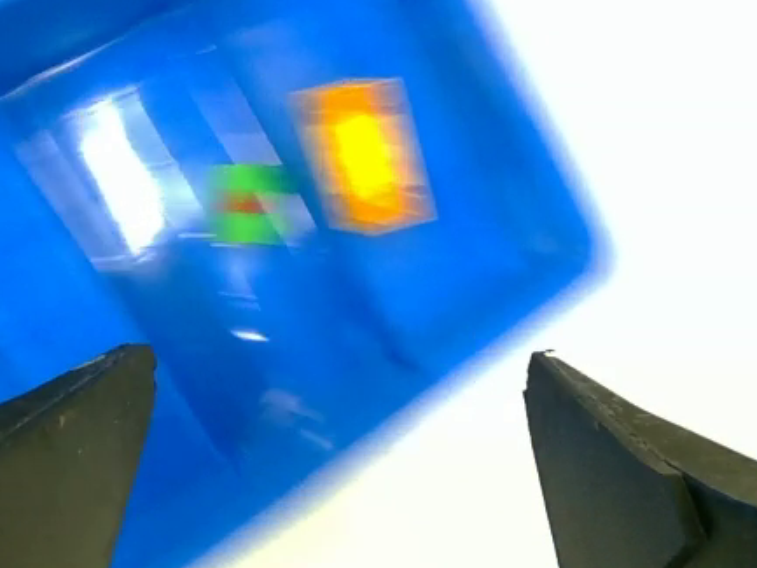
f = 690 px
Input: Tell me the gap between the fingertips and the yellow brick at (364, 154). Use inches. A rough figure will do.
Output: 7 inches from the fingertips.
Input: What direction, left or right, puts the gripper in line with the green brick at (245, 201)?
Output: Left, judging by the image.
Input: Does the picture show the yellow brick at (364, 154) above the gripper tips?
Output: Yes.
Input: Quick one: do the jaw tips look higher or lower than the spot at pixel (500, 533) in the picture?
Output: The jaw tips are higher in the picture.
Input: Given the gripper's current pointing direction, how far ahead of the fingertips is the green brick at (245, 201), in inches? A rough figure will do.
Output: 5 inches ahead.
